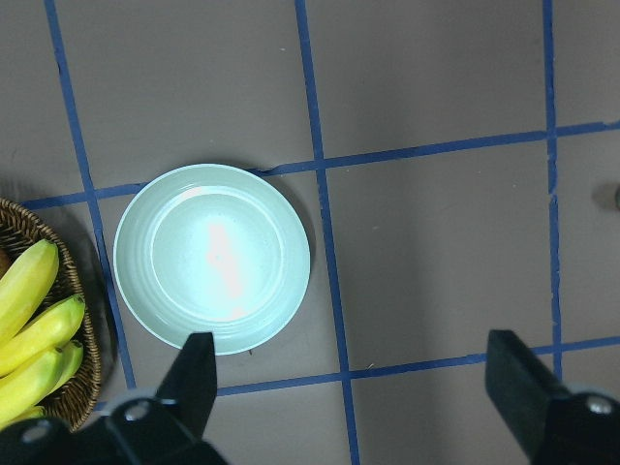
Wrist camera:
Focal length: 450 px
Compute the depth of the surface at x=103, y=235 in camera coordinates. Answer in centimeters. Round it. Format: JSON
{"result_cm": 47}
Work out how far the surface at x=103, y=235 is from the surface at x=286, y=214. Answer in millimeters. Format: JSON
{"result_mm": 194}
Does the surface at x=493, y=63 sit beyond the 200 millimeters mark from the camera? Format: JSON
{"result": true}
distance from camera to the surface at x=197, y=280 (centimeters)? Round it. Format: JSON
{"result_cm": 47}
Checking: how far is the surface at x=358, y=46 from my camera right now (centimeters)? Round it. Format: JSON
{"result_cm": 44}
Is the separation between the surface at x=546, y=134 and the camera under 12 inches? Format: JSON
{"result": false}
